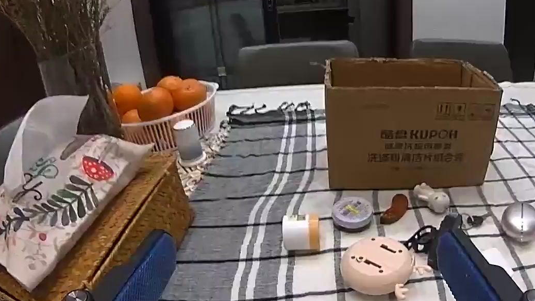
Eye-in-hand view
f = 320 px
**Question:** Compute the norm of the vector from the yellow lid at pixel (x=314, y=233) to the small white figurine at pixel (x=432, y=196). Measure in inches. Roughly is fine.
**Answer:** 6 in or so.

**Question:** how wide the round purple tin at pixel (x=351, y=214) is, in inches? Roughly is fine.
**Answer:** It measures about 2 in.

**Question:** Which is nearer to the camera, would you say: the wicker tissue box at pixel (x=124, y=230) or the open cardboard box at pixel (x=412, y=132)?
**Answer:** the wicker tissue box

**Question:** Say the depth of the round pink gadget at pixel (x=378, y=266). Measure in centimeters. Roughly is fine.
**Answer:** It's roughly 28 cm from the lens.

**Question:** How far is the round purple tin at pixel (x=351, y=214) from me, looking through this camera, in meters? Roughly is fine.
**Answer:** Approximately 0.37 m.

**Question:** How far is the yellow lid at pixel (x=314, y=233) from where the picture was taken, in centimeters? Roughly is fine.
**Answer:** It's 33 cm away.

